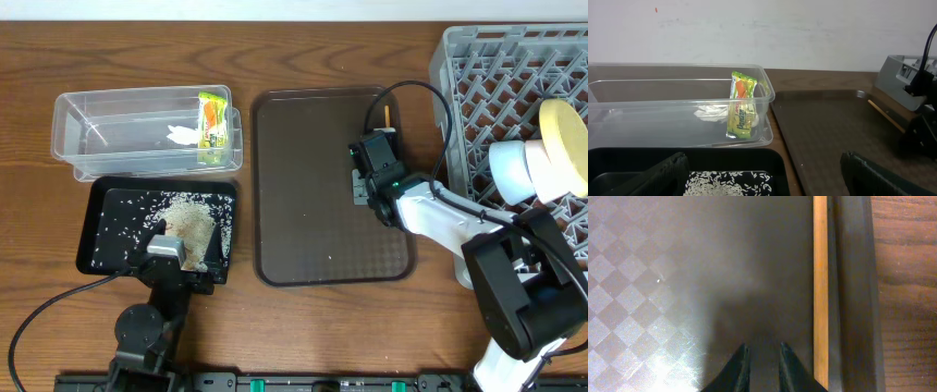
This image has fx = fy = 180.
Input: From the tips of the fingers, how far is it to the tub at (653, 109)?
(a) 8.1 inches (b) 12.0 inches
Output: a
